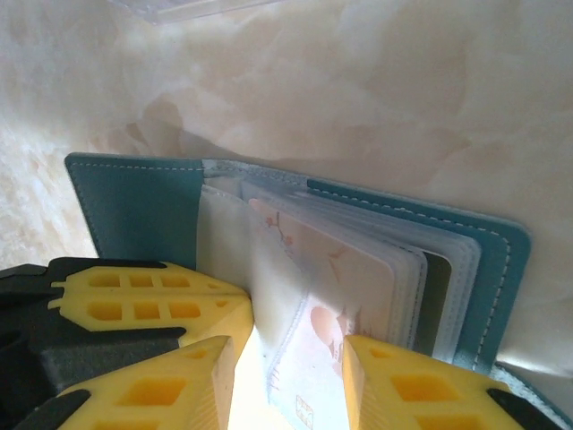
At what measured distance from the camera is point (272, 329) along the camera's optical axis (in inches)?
4.88

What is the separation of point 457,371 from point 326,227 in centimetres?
4.3

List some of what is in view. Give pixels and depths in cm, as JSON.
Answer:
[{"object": "pale card", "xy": [333, 287], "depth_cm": 9.4}]

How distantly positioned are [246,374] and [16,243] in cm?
30.6

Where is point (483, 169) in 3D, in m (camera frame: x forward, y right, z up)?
(0.079, 0.044, 0.011)

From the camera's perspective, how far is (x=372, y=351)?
80mm

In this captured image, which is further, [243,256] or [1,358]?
[243,256]

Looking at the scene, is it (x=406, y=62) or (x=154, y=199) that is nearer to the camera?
(x=406, y=62)

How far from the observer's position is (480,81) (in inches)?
2.87

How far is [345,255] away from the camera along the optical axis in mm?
88

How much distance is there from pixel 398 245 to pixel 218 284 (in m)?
0.075

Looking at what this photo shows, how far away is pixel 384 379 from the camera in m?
0.067

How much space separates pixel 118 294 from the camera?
11.3 centimetres

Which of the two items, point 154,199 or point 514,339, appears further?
point 154,199

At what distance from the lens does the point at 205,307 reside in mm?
119

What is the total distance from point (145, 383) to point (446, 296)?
0.228 feet

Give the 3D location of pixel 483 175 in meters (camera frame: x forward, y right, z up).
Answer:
(0.079, 0.045, 0.010)

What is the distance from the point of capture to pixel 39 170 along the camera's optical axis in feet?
0.770
